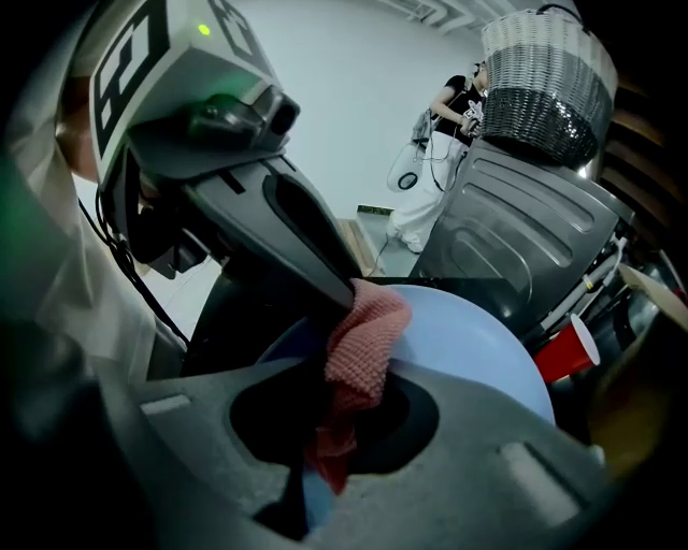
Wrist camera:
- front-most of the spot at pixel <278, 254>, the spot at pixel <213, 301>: The spot at pixel <278, 254>
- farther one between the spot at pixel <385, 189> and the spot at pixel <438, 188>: The spot at pixel <385, 189>
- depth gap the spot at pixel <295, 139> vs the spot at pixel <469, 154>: 76.5 cm
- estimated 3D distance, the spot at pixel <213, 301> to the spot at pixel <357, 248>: 132.6 cm
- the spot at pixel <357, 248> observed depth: 141.0 cm
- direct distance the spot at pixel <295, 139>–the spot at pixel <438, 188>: 123.7 cm
